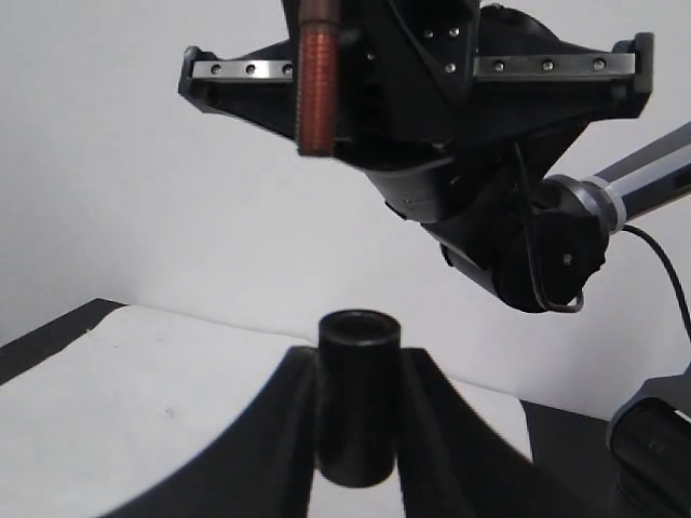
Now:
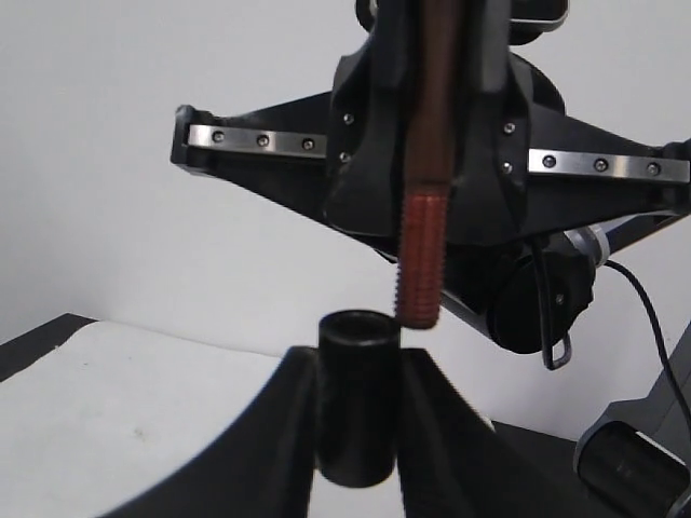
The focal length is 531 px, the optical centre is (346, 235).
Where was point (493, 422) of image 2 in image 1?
[523, 402]
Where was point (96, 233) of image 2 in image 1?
[121, 219]
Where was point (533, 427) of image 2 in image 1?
[565, 406]
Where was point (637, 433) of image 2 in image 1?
[676, 412]
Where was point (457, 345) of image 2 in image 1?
[484, 324]
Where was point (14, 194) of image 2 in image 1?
[41, 182]
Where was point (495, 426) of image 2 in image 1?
[523, 407]
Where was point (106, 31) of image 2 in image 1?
[122, 15]
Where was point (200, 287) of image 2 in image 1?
[224, 270]
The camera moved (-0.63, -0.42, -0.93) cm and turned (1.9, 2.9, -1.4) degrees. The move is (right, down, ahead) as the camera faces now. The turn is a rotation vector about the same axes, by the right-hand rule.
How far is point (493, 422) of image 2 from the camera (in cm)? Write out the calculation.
In image 1: (523, 402)
Lens distortion: small
Without the rotation = (523, 402) rotated by (-1.9, -2.9, 1.4) degrees = (491, 423)
Parallax in x = 491 - 493 = -2 px, too small to triangulate
Estimated depth ≈ 74.5 cm
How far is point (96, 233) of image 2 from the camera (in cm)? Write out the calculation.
In image 1: (121, 219)
Lens distortion: small
Without the rotation = (121, 219) rotated by (-1.9, -2.9, 1.4) degrees = (89, 230)
Parallax in x = 89 - 96 = -7 px, too small to triangulate
Estimated depth ≈ 75.4 cm
